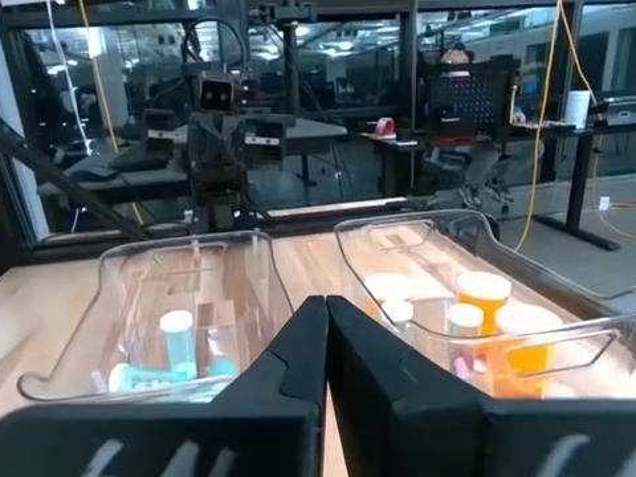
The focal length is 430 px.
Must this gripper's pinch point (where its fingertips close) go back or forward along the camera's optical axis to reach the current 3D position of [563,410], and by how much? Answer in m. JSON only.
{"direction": "back", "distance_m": 0.073}

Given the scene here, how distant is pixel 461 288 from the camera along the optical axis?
1.364 ft

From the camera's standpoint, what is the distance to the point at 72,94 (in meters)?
3.345

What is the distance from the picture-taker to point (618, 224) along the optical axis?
125.52 inches

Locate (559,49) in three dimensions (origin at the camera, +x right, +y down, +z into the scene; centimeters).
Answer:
(167.8, -131.5, 308.2)

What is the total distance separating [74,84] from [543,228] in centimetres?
377.7

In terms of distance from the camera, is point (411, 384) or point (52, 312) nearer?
point (411, 384)

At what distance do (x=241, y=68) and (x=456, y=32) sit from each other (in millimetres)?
3557

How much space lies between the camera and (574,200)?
308.1 centimetres

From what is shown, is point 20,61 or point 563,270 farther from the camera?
point 20,61

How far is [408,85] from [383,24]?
525mm

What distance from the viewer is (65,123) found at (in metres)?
3.421

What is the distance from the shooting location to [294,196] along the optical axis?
3.633m

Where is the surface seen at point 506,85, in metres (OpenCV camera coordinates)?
(1.003, -0.817, 2.351)

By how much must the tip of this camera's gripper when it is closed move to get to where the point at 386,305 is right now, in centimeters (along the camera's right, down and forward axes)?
(5.6, 4.0, 27.3)

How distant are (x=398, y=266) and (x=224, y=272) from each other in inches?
9.86

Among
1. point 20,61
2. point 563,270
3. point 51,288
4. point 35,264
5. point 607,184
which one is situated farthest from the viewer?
point 607,184

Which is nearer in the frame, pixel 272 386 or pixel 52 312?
pixel 272 386

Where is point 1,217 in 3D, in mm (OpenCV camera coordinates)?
(-502, -33, 648)

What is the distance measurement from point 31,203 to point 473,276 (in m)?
0.717

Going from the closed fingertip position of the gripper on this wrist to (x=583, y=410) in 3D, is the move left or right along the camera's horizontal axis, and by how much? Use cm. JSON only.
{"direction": "right", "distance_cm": 1.8}

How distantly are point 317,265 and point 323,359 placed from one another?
56.2cm

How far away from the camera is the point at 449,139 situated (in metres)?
2.382

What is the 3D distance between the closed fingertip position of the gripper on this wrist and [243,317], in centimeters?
40.8

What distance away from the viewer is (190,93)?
55.3cm

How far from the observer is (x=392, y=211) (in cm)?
83.7

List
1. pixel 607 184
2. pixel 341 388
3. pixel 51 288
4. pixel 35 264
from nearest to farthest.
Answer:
pixel 341 388
pixel 51 288
pixel 35 264
pixel 607 184
